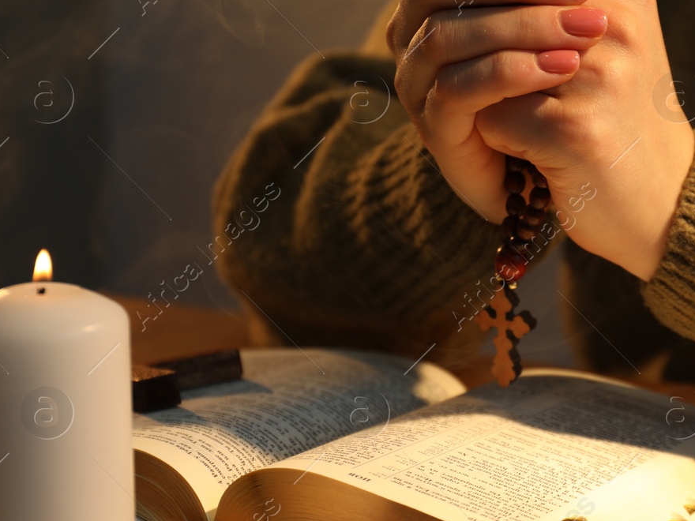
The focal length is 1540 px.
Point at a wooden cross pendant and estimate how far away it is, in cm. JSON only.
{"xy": [505, 333], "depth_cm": 58.7}
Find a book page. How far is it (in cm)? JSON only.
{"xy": [505, 451], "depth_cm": 52.7}
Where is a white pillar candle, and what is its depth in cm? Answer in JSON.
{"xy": [45, 457], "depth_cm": 41.8}
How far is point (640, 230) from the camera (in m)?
0.575
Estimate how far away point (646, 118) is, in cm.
56.3
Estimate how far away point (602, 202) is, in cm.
56.2
